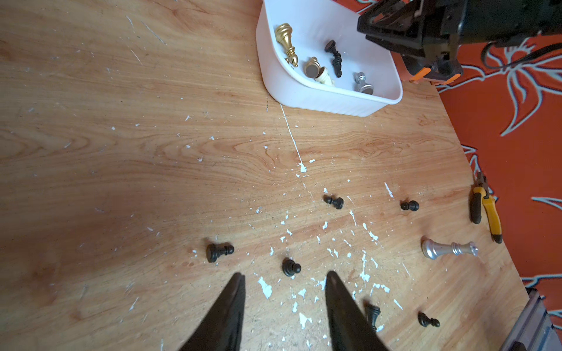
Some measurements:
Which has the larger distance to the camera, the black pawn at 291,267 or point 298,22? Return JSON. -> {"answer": "point 298,22"}
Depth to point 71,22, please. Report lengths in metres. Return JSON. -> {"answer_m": 0.192}
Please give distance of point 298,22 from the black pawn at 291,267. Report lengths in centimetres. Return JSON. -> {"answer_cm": 34.3}
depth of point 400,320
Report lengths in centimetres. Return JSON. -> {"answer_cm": 26.9}
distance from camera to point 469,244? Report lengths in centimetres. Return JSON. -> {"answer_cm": 28.6}
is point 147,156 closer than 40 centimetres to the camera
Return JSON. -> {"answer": true}
